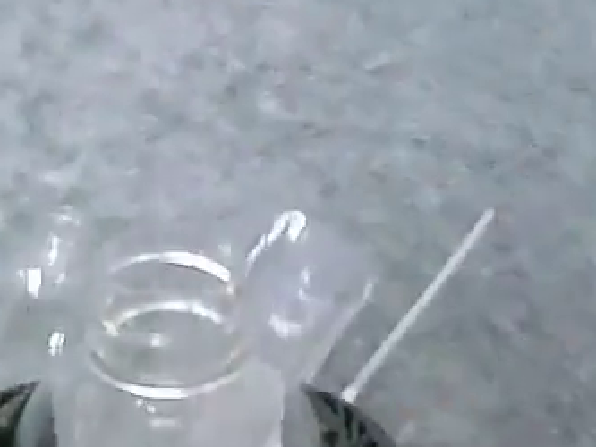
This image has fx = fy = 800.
what is distance of the point at 289,254 to the camera
In inches, please.
=> Estimated at 10.7 inches.
what is distance of the point at 4,86 to the camera
In inches, please.
=> Estimated at 10.6 inches.
what is distance of the thin white tube at pixel 419,304 to the camera
In inches, please.
=> Estimated at 11.0 inches.
